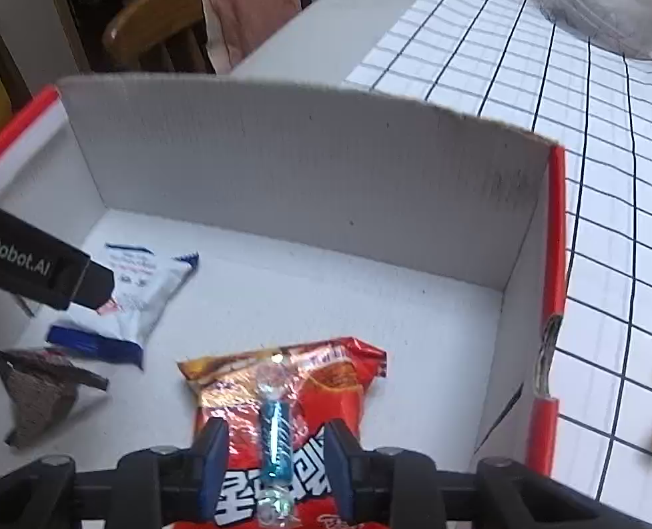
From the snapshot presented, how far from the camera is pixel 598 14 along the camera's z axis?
0.48 m

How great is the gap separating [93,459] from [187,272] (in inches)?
4.81

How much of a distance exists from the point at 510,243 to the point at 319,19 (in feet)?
1.32

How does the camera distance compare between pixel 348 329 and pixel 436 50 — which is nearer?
pixel 348 329

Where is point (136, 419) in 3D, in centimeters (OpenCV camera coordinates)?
(-9.6, 7.8, 23.2)

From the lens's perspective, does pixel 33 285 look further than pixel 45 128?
No

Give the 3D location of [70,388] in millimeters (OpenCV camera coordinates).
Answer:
(-128, 61, 220)

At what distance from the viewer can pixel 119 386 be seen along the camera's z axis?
0.798 ft

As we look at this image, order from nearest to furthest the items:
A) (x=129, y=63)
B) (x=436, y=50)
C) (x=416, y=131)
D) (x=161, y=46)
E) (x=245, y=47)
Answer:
(x=416, y=131)
(x=436, y=50)
(x=129, y=63)
(x=161, y=46)
(x=245, y=47)

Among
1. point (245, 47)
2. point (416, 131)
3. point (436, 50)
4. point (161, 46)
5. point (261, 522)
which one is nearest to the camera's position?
point (261, 522)

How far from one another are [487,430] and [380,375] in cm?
5.6

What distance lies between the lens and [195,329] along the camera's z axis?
26.5cm

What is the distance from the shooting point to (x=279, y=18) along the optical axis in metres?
0.70

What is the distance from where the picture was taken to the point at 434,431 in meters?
0.23

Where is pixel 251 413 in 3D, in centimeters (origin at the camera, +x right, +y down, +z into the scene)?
(-3.1, 6.2, 19.8)

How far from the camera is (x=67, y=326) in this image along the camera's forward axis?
250mm

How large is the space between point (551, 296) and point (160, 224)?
0.824 feet

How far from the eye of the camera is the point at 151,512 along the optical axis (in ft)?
0.22

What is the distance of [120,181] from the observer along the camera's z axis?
0.30m

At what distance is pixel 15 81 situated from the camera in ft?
4.78

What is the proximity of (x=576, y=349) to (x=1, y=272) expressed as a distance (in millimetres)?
269

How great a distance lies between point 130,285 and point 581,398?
0.26 meters

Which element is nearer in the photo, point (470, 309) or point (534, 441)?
point (534, 441)
